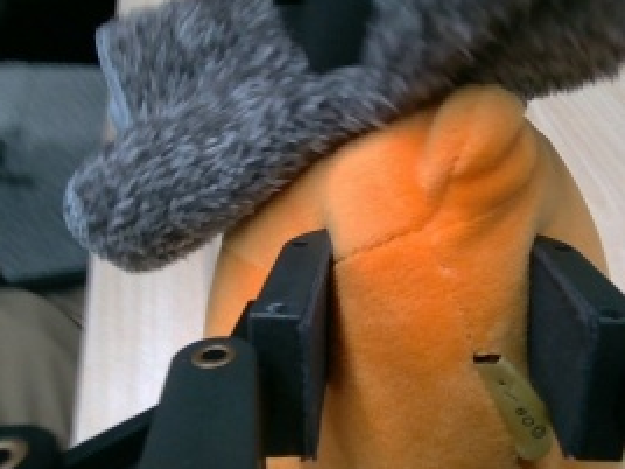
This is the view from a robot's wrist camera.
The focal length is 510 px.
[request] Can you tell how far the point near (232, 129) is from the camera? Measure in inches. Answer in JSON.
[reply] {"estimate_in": 4.1}
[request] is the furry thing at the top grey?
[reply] yes, it's grey
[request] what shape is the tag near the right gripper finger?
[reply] a narrow strip with a rounded end
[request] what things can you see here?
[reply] two plush items, a tag, black gripper, table
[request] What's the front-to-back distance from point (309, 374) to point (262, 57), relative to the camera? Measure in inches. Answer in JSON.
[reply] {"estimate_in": 1.4}
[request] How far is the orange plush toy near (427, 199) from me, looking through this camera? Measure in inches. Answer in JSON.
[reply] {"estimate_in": 3.7}
